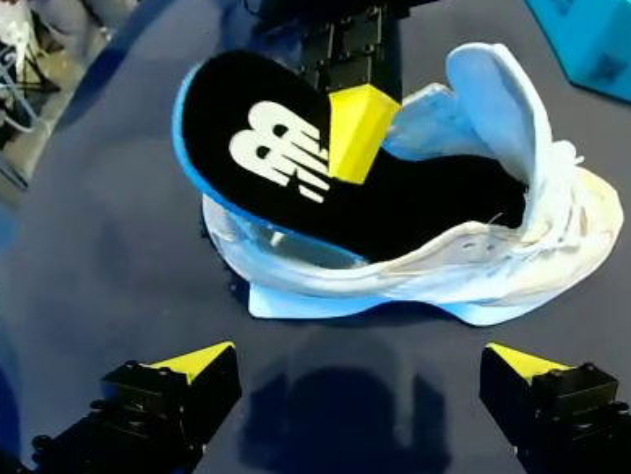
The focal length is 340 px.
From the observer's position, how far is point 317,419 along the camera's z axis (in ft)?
0.665

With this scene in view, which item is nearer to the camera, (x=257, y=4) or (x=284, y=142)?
(x=284, y=142)

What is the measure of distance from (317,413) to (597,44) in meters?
0.444

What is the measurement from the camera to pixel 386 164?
0.160 metres

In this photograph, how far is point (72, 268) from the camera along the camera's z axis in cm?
25.8

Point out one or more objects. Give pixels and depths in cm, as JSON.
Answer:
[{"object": "shoe", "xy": [477, 268], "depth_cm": 15.4}, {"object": "insole", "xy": [261, 143], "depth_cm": 10.9}]

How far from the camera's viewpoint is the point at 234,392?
0.116 meters

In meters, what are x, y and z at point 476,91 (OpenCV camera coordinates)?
(0.066, -0.061, 0.123)

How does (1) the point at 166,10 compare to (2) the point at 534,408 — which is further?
(1) the point at 166,10

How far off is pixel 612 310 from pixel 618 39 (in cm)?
28.7

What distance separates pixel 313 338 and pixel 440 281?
0.100 m

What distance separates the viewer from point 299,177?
122 mm

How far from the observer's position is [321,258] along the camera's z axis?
164mm

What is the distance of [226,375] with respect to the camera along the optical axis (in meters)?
0.110

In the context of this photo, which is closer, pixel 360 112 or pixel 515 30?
pixel 360 112

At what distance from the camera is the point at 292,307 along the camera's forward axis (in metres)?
0.214

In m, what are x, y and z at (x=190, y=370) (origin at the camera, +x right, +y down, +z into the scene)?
(-0.039, 0.041, 0.094)

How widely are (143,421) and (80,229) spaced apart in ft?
0.914
